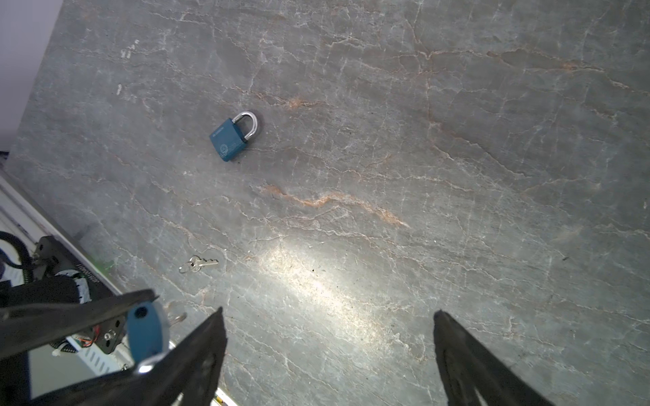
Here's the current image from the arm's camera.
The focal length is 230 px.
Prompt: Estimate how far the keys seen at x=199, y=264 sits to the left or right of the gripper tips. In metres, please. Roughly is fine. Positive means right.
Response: -0.17

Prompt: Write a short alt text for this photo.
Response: Robot gripper above a marbled surface with a padlock and keys

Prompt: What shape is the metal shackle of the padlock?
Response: The shackle is a curved U shape.

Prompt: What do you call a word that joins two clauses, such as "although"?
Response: A word that joins clauses is called a conjunction.

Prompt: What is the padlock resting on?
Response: A grey, marble-patterned surface

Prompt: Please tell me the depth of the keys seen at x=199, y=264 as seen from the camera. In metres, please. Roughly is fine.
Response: 0.30

